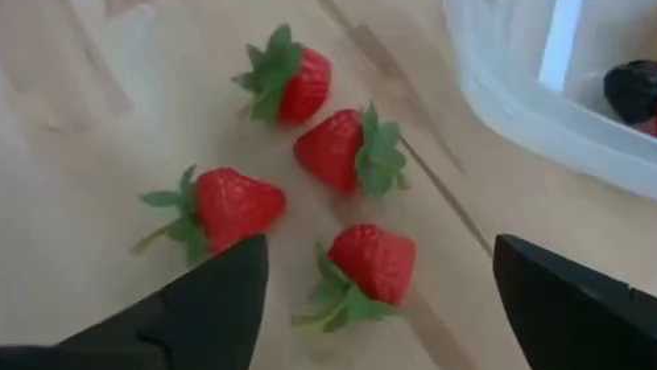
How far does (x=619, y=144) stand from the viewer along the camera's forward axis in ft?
0.458

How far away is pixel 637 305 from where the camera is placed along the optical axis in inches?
2.62

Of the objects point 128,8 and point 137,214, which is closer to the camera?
point 137,214

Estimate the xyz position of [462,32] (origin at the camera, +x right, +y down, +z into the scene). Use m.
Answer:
(0.050, -0.057, 0.155)

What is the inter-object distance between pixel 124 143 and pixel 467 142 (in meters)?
0.147

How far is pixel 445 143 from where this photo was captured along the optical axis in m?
0.188

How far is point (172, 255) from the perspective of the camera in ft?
0.560

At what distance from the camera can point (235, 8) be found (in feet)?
0.676

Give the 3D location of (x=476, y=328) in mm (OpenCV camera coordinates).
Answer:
(58, 56, 164)

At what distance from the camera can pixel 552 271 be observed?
0.082m

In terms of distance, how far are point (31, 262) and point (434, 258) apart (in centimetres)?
15.6

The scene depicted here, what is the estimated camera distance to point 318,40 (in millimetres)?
202

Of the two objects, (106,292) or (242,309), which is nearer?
(242,309)

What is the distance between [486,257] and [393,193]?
4.6 centimetres

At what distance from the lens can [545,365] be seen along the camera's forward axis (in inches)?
3.30

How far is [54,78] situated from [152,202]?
0.090m

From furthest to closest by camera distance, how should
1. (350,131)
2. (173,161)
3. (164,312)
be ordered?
1. (173,161)
2. (350,131)
3. (164,312)

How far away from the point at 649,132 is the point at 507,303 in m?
0.139

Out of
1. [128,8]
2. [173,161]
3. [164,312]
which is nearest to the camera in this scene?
[164,312]

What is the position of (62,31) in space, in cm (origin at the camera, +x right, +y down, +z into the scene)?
(-12.0, -7.0, 20.0)

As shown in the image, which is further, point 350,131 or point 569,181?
point 569,181

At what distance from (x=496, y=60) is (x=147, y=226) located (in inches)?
5.81

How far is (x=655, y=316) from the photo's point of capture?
63 millimetres
